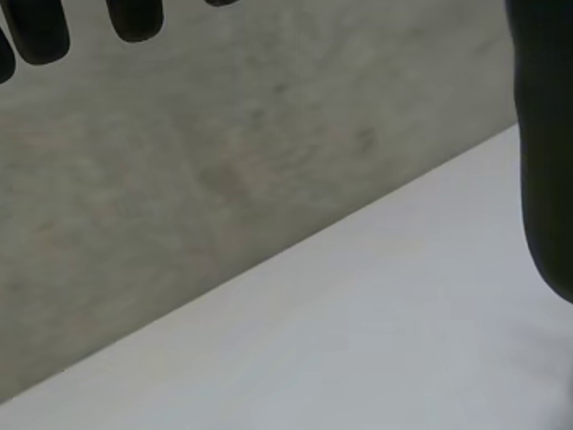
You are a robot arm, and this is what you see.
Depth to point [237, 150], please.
69.1 cm.

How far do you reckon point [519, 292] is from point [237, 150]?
34.9 cm.

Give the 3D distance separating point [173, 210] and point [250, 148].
10.9 cm.

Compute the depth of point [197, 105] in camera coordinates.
66.7 cm.

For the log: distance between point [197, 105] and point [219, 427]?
35.8 cm.

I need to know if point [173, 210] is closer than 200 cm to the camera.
Yes.

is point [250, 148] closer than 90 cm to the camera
Yes.

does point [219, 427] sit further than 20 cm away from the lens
Yes.

